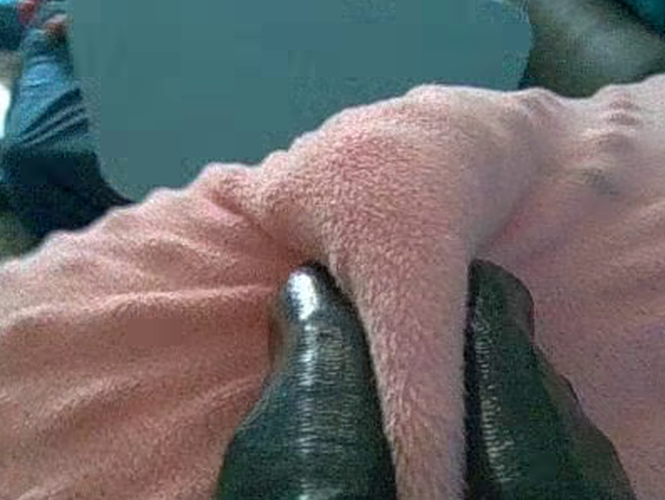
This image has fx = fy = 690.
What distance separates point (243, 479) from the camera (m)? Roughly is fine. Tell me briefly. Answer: The z-distance from the camera to point (243, 479) is 0.06 m.
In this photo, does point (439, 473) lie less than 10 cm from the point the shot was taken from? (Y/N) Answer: Y
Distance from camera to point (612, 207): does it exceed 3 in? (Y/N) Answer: Y
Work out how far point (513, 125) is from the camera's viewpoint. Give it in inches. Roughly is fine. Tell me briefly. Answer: The estimated depth of point (513, 125) from the camera is 5 in.
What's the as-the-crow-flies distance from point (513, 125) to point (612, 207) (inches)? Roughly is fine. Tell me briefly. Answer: Point (612, 207) lies at a distance from point (513, 125) of about 1 in.
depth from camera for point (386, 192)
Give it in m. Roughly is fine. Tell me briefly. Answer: Point (386, 192) has a depth from the camera of 0.09 m.
